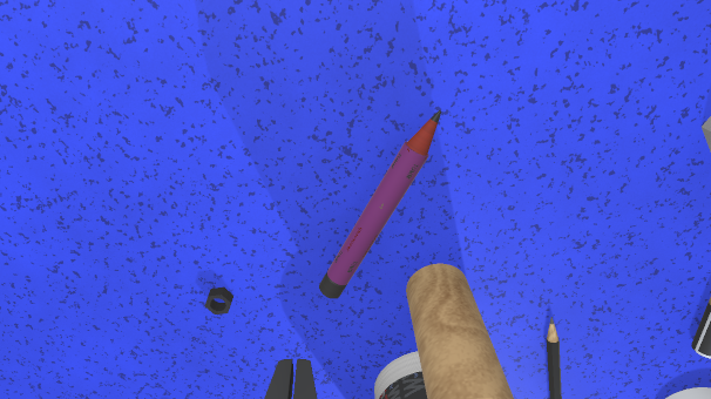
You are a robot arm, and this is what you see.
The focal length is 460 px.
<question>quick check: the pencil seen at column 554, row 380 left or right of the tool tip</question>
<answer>right</answer>
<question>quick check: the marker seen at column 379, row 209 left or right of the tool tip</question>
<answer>right</answer>
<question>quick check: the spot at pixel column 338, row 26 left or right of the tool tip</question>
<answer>right</answer>
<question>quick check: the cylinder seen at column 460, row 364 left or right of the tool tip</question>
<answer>right</answer>
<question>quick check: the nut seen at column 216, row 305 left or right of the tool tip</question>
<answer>left</answer>
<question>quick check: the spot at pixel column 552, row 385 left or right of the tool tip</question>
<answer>right</answer>
